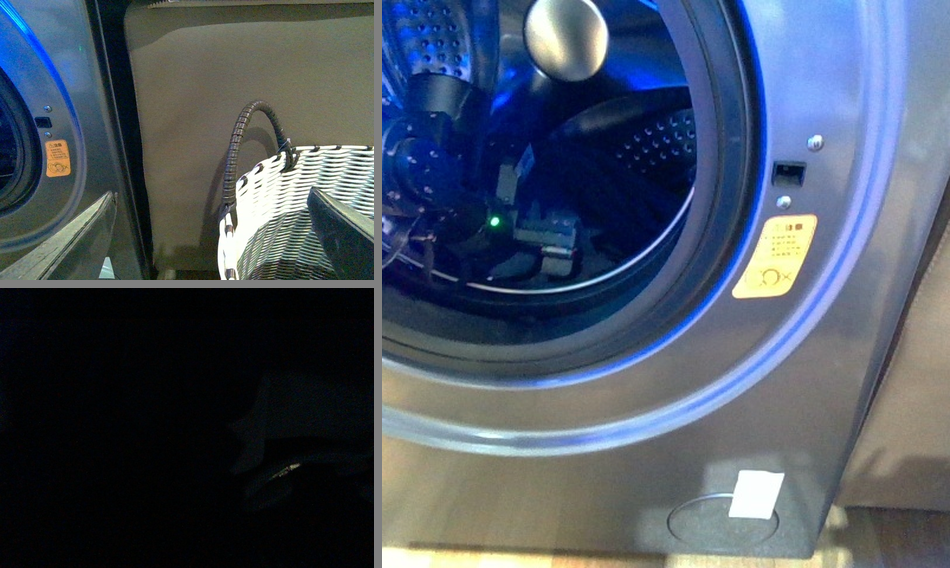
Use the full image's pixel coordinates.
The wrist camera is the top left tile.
- tool tip to the woven basket @ (274,169): 21 centimetres
- sideways alignment to the beige cushion @ (233,87): Right: 5 centimetres
